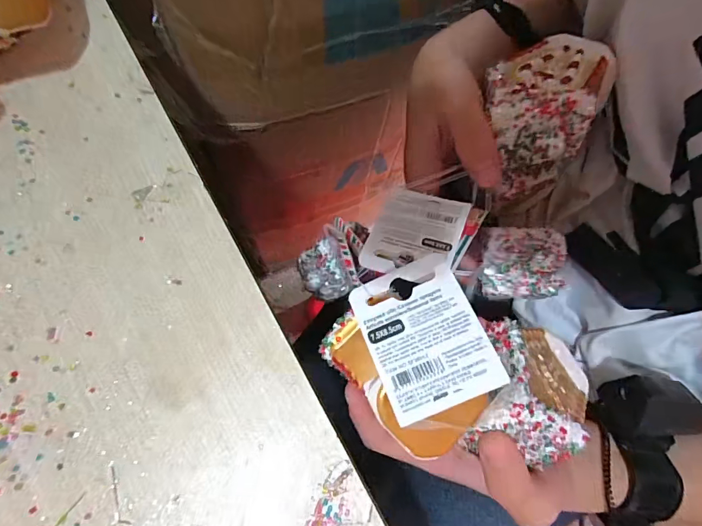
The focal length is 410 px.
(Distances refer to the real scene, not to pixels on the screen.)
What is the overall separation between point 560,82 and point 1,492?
345 mm

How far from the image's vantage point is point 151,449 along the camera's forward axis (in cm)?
19.2

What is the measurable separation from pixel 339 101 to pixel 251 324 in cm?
26.6

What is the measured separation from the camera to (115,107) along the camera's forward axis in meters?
0.23

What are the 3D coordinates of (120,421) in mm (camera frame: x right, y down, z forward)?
(-109, 75, 194)

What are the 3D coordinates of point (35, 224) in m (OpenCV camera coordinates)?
(-0.166, -0.020, 0.216)

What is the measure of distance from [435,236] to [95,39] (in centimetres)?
23.1

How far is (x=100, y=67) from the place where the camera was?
9.42 inches

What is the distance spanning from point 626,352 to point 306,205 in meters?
0.42

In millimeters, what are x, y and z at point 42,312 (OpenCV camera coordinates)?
(-154, 25, 205)

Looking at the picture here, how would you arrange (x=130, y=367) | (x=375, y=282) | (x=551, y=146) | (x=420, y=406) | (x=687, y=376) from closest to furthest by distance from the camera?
(x=420, y=406), (x=375, y=282), (x=130, y=367), (x=551, y=146), (x=687, y=376)

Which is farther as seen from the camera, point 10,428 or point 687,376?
point 687,376

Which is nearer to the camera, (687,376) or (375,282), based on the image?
(375,282)

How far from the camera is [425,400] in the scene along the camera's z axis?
0.15m

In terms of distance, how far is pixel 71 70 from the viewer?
0.24m

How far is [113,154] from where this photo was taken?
228 mm

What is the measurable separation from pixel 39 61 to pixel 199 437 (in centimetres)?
23.2

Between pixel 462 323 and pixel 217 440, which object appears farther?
pixel 217 440

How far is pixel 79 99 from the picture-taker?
23.4 cm

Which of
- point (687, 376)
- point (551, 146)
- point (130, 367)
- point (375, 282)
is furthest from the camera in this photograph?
point (687, 376)

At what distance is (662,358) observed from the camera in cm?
27.4

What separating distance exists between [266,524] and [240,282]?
0.372 feet

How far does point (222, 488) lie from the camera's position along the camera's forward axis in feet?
0.62
